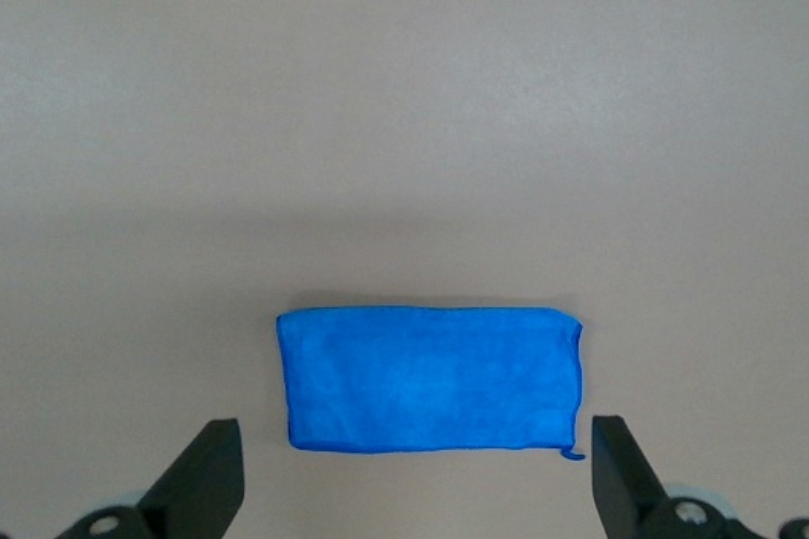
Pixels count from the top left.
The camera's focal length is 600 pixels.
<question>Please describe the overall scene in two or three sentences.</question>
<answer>A folded blue cloth lies on a plain, light greyish-beige surface. Two dark gripper fingers enter the view from the lower left and lower right corners. No other objects are visible on the surface.</answer>
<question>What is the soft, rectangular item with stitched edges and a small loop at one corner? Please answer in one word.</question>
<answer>Towel</answer>
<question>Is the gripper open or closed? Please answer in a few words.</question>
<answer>The gripper is open.</answer>
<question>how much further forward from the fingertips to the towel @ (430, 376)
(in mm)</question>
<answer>415 mm</answer>
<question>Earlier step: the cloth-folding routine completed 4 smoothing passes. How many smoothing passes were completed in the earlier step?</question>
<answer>The routine completed 4 smoothing passes.</answer>
